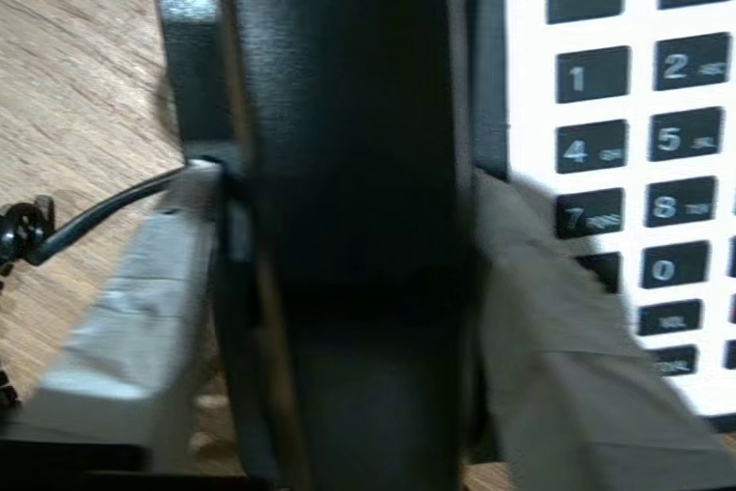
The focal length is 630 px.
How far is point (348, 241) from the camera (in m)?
0.114
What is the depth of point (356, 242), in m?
0.114
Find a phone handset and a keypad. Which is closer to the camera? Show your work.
Phone handset: pixel (349, 179), depth ≈ 11.1 cm
Keypad: pixel (681, 140), depth ≈ 13.3 cm
Depths: 11.1 < 13.3
Closer: phone handset
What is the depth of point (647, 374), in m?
0.088
